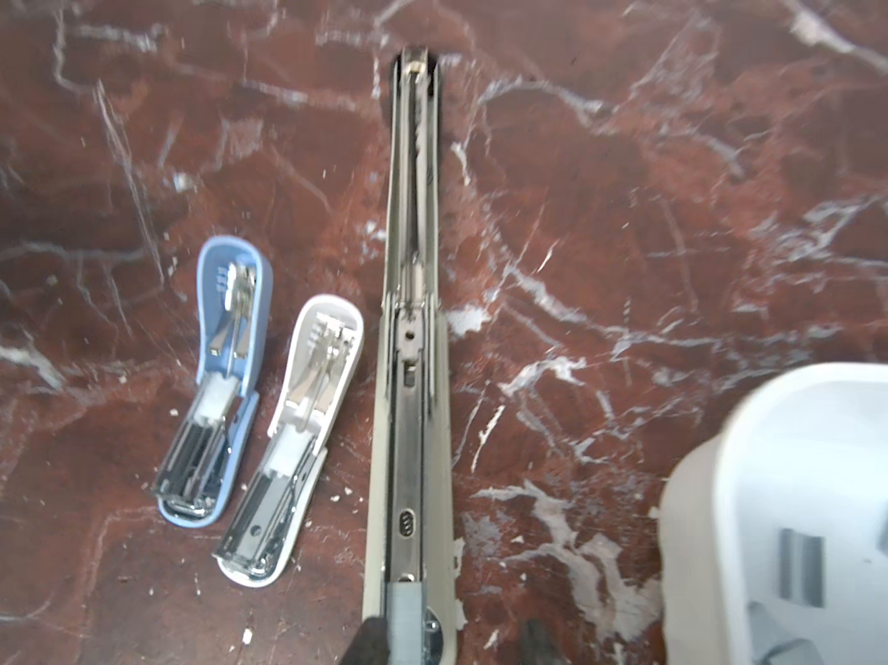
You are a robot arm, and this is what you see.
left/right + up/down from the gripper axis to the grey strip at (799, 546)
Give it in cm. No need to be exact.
15 cm to the right, then 5 cm down.
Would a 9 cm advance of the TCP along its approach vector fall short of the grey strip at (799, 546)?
No.
